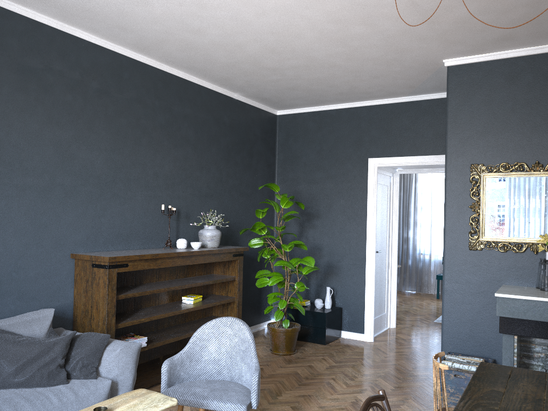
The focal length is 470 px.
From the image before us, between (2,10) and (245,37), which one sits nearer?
(2,10)

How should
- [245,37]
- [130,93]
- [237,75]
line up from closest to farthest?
[245,37] < [130,93] < [237,75]

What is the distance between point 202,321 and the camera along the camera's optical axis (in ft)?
16.7

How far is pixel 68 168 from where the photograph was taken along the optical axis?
384cm

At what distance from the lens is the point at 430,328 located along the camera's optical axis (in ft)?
21.9

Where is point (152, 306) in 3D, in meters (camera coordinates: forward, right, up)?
(4.57, -1.17, -0.90)

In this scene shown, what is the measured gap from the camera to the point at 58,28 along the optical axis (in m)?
3.74

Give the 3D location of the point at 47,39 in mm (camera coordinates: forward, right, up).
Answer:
(3669, -1748, 1344)

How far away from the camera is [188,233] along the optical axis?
510cm

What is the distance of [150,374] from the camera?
418 cm

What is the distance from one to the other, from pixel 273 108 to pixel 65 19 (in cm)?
326

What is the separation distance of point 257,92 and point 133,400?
4.10 m

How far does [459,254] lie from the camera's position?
4307mm

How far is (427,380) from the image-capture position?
4.50 m

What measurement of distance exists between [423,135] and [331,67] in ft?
5.27

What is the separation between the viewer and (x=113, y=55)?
4.21 metres

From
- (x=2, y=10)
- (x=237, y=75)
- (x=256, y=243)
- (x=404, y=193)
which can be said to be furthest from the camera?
(x=404, y=193)

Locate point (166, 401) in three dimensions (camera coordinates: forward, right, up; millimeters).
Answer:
(2430, -552, -963)

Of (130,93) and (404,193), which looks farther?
(404,193)

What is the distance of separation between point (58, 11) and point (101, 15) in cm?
31

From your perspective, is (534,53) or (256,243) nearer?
(534,53)

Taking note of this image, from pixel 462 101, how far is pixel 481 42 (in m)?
0.56

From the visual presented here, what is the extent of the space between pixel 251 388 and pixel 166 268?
2194mm
